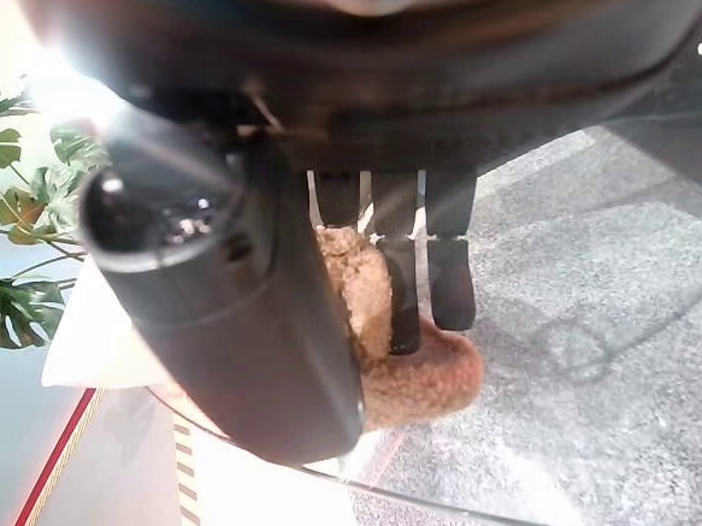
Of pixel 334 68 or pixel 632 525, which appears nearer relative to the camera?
pixel 334 68

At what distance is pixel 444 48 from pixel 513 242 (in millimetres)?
576

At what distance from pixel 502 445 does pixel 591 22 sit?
519mm

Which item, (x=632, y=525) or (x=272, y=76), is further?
(x=632, y=525)

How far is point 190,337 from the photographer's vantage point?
0.202ft

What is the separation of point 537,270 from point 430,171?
501 millimetres

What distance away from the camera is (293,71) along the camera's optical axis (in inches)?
1.92

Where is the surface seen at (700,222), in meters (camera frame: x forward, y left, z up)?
(0.402, -0.398, 0.047)

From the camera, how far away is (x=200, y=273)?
5.5 cm

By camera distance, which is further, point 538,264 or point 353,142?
point 538,264

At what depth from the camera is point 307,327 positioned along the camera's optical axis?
0.069 m

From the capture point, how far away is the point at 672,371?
0.372 metres

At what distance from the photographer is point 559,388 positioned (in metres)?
0.440

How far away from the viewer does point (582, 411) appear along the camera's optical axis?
41.5 centimetres

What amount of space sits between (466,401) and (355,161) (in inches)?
3.19

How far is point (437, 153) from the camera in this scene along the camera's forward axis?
66mm

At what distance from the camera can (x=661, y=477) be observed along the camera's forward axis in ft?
1.144

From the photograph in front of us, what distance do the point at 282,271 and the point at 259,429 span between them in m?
0.039

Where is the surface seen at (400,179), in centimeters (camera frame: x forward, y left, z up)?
(9.7, -1.3, 2.2)

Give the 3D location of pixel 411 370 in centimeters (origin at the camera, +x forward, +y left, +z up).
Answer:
(10.3, -1.7, -3.1)

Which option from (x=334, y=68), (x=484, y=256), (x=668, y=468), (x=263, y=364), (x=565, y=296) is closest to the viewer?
(x=334, y=68)

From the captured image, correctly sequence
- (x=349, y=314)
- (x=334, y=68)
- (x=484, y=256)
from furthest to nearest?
(x=484, y=256) → (x=349, y=314) → (x=334, y=68)

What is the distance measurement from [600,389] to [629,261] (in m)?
0.161
